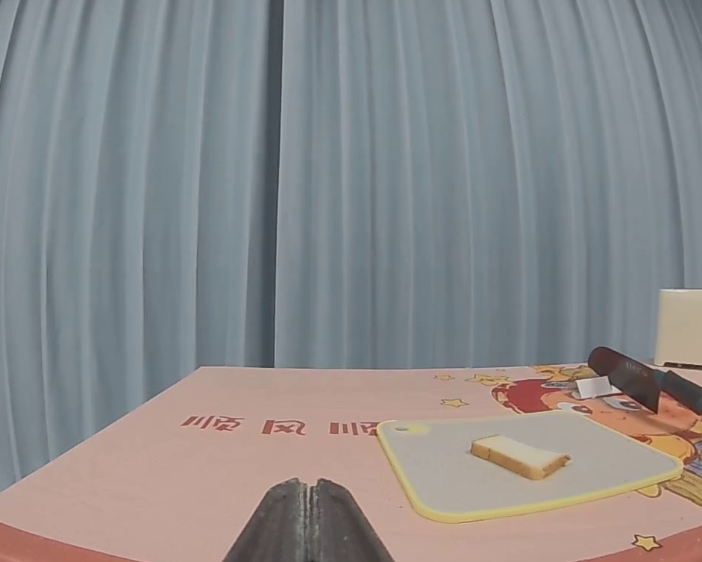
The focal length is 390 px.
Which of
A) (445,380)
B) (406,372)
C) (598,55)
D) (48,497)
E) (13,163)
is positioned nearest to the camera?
(48,497)

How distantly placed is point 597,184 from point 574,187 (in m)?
0.117

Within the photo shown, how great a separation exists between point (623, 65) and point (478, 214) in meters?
0.984

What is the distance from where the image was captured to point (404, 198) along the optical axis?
1240 millimetres

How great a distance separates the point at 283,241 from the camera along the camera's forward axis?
1.186 m

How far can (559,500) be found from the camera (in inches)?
9.80

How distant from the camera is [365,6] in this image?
50.51 inches

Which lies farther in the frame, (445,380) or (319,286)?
(319,286)

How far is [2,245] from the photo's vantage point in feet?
3.728

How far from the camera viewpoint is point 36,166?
1167 millimetres

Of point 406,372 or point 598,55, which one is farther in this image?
point 598,55

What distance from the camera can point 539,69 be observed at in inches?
51.08

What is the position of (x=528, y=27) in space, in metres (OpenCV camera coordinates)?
(0.717, -0.977, 1.305)

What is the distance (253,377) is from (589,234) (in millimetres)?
1266

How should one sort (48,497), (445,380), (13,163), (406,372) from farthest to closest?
(13,163) > (406,372) > (445,380) > (48,497)

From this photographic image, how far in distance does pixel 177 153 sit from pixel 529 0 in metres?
1.500

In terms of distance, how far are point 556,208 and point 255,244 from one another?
1040 millimetres

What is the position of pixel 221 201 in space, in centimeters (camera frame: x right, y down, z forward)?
(-41.7, -26.1, 120.3)

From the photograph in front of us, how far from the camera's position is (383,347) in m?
1.261

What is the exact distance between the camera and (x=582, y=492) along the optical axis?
0.257m

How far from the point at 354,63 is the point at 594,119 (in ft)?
3.019

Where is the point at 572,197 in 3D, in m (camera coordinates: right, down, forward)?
(0.786, -0.292, 1.279)

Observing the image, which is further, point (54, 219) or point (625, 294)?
point (625, 294)
